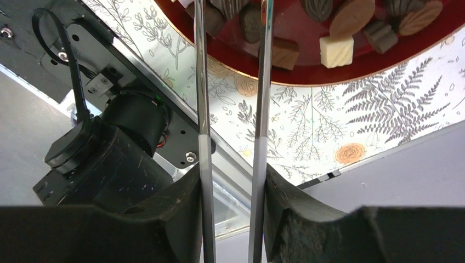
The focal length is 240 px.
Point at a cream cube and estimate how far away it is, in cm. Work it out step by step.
Position in the image: (336, 49)
Endpoints: (336, 39), (337, 66)
Size in pixels = √((337 − 336)² + (66 − 39)²) = 27 px
Physical size ≈ 2.4 cm
Distance = focal length × physical size ÷ size in pixels = 240 × 2.4 ÷ 27 = 21.3 cm
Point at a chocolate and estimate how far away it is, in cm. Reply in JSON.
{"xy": [354, 15], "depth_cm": 18.8}
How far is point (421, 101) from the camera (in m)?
0.27
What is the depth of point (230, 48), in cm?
22.1
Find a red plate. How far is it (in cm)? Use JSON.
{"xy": [298, 28], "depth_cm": 21.3}
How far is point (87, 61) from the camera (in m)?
0.23
